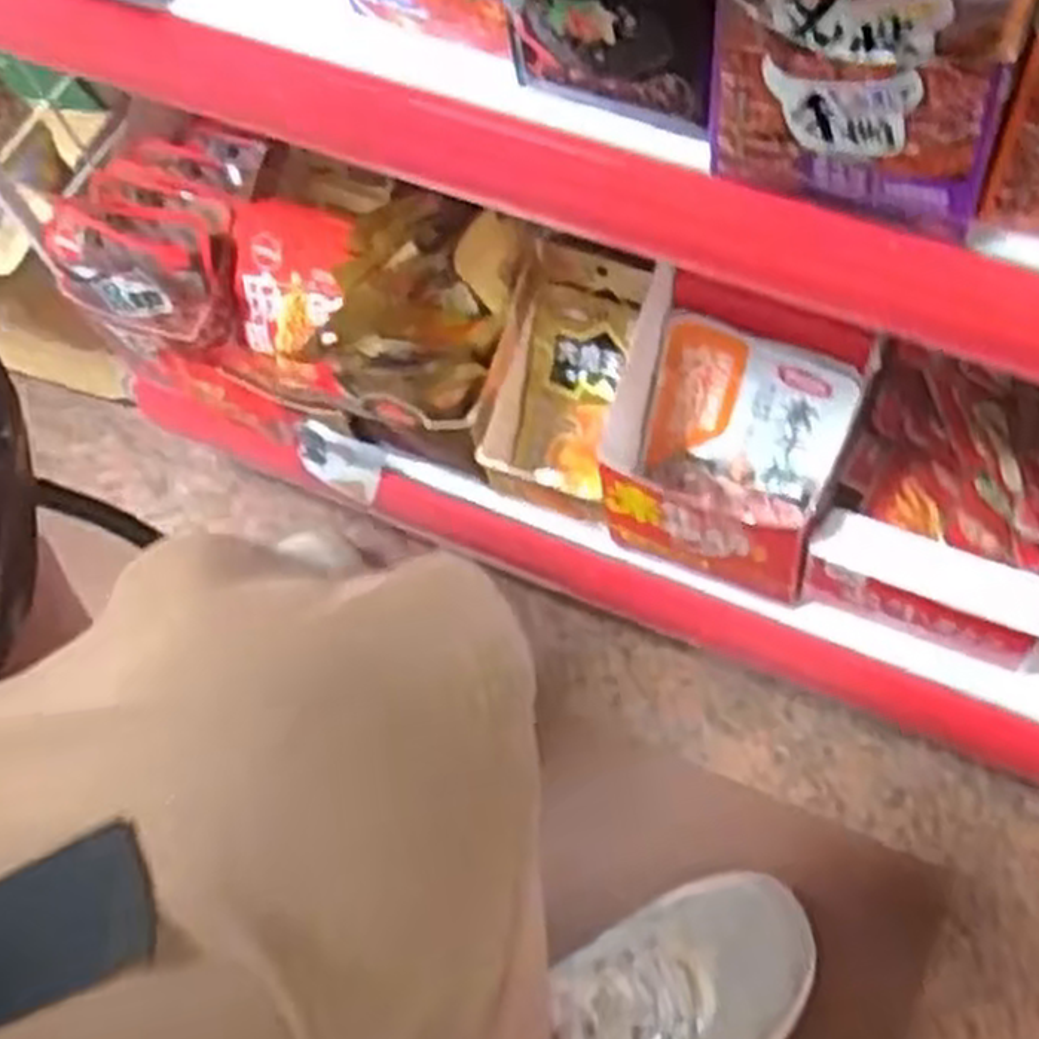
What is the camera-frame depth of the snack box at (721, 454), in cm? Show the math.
Edge pixels: (772, 300), (681, 565)
Actual size across the view ≈ 15.7 cm
Apparent size = √((772 - 681)² + (565 - 300)²) = 280 px
Focal length ≈ 1160 px
Depth = focal length × actual size / apparent size = 1160 × 15.7 / 280 = 65.0 cm
